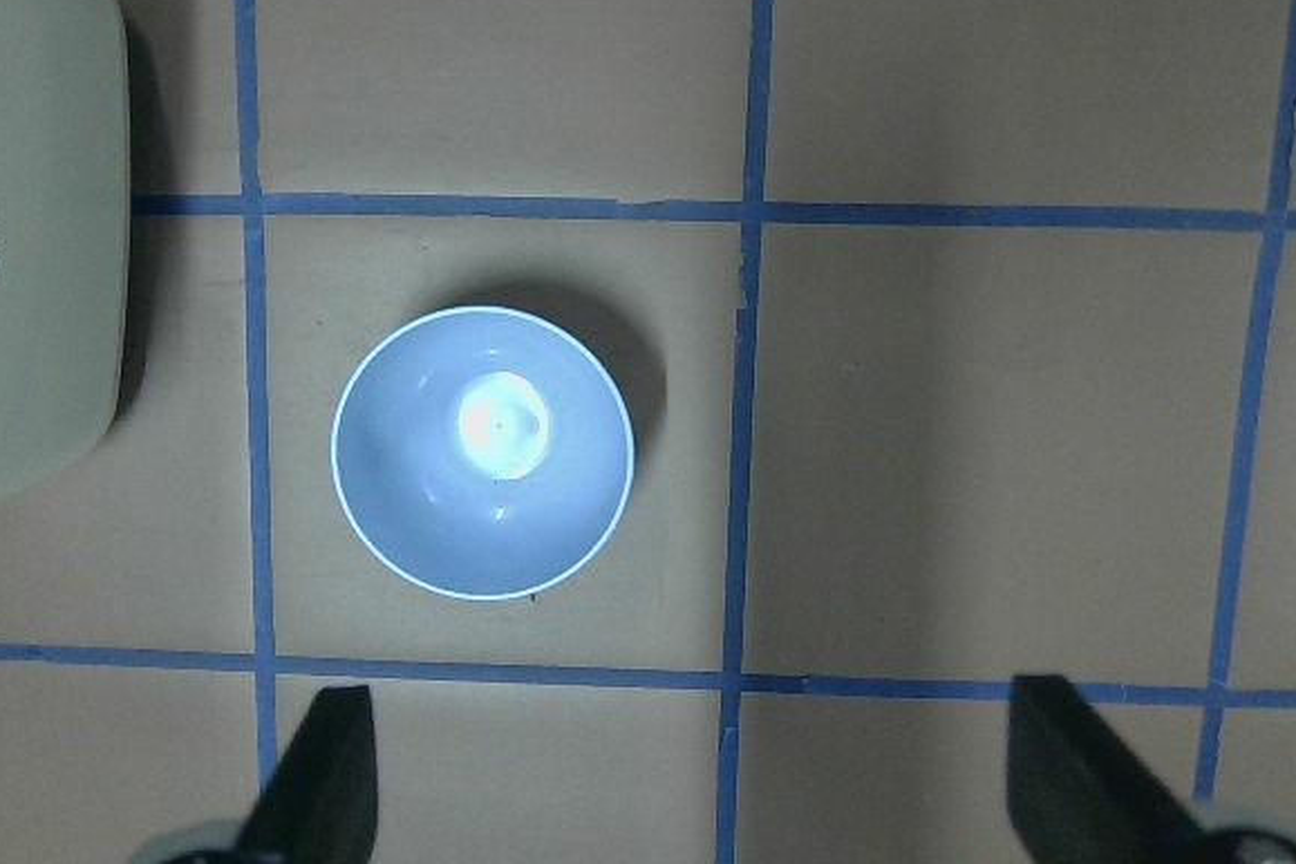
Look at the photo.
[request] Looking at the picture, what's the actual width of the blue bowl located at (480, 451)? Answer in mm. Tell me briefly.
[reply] Roughly 133mm.
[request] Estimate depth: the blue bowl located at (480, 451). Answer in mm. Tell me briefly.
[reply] Roughly 491mm from the viewpoint.
